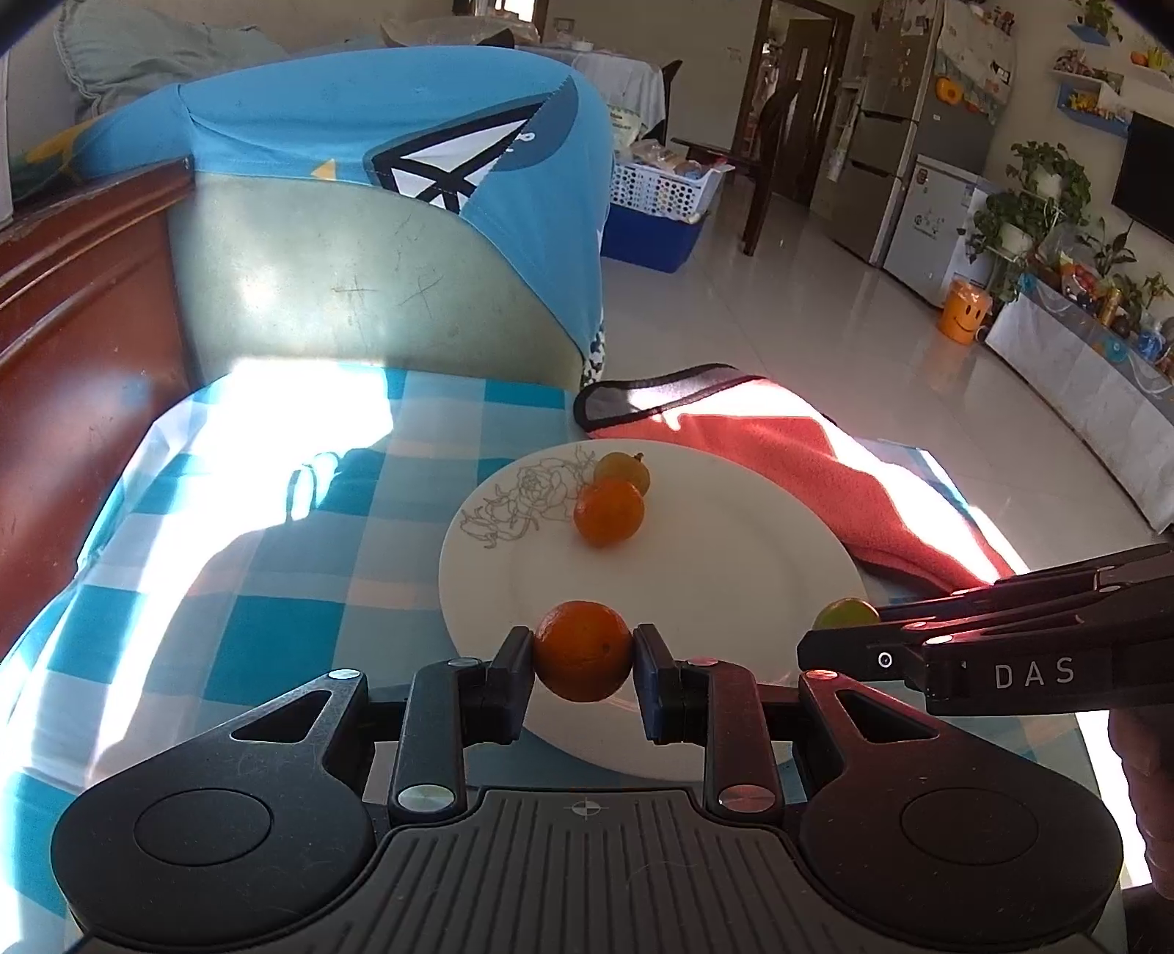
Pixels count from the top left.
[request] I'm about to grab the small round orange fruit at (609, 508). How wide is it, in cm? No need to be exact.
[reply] 3
